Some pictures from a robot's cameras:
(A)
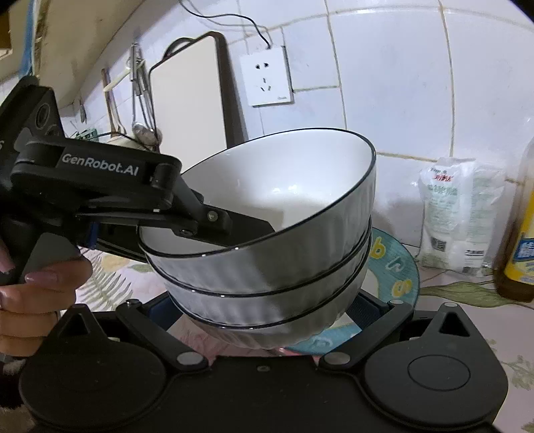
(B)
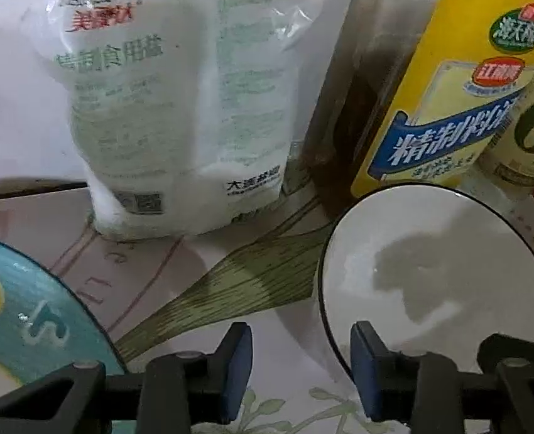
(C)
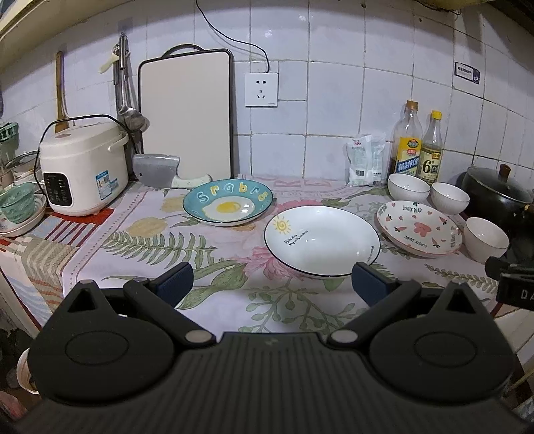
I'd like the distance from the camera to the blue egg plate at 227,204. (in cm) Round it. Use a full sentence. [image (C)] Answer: The camera sees the blue egg plate at 227,204 at a depth of 59 cm.
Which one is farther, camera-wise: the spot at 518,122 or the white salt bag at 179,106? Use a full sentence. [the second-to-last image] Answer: Of the spot at 518,122 and the white salt bag at 179,106, the more distant from the viewpoint is the spot at 518,122.
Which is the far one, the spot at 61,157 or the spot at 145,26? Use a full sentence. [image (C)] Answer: When the spot at 61,157 and the spot at 145,26 are compared by camera distance, the farther is the spot at 145,26.
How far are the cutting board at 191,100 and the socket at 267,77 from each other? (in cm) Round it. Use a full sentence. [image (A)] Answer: The distance from the cutting board at 191,100 to the socket at 267,77 is 18 cm.
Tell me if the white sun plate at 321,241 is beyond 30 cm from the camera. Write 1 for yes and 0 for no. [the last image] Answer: 1
